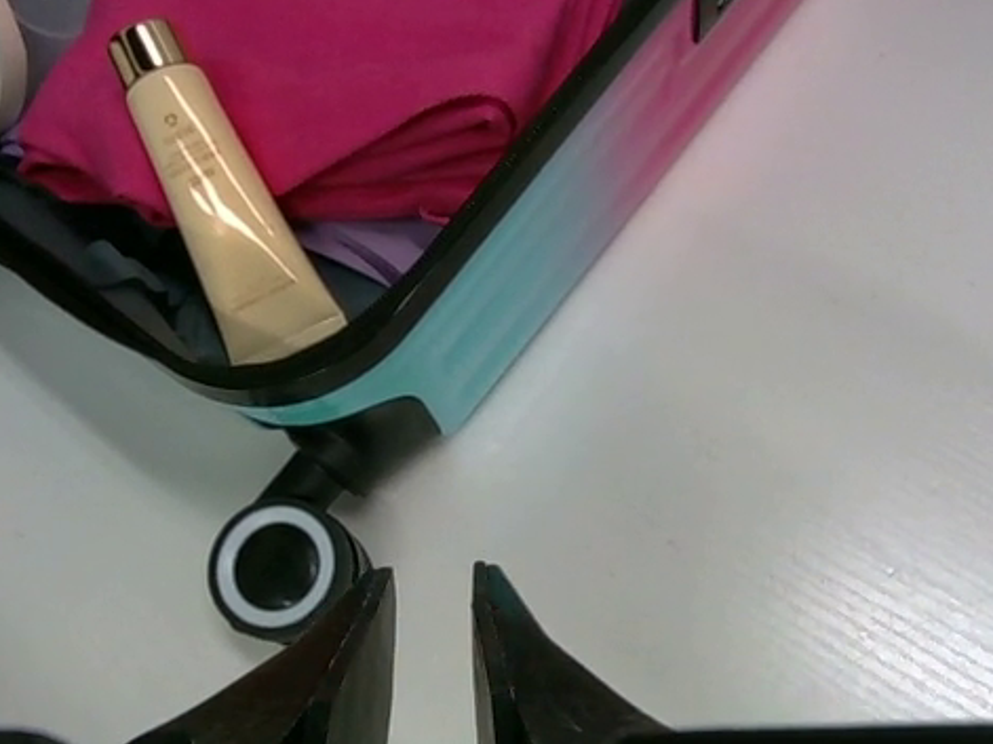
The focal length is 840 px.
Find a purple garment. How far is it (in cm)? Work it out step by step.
Location: (380, 249)
Opposite edges: (368, 223), (370, 277)
Size in pixels = √((370 - 368)² + (277 - 223)²) = 54 px
Actual size ≈ 2.4 cm
Depth = focal length × actual size / size in pixels = 840 × 2.4 / 54 = 37.3 cm
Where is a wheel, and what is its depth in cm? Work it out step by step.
Location: (285, 559)
Opposite edges: (224, 616), (330, 516)
Size in pixels = √((330 - 224)² + (616 - 516)²) = 146 px
Actual size ≈ 5.3 cm
Depth = focal length × actual size / size in pixels = 840 × 5.3 / 146 = 30.5 cm
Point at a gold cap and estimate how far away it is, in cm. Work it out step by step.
Location: (146, 47)
Opposite edges: (115, 62), (175, 36)
Size in pixels = √((175 - 115)² + (62 - 36)²) = 65 px
Actual size ≈ 2.6 cm
Depth = focal length × actual size / size in pixels = 840 × 2.6 / 65 = 33.6 cm
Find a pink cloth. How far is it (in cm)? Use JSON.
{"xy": [376, 85], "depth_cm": 32.8}
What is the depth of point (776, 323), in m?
0.344
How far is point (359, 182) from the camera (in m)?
0.344
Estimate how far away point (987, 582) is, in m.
0.289
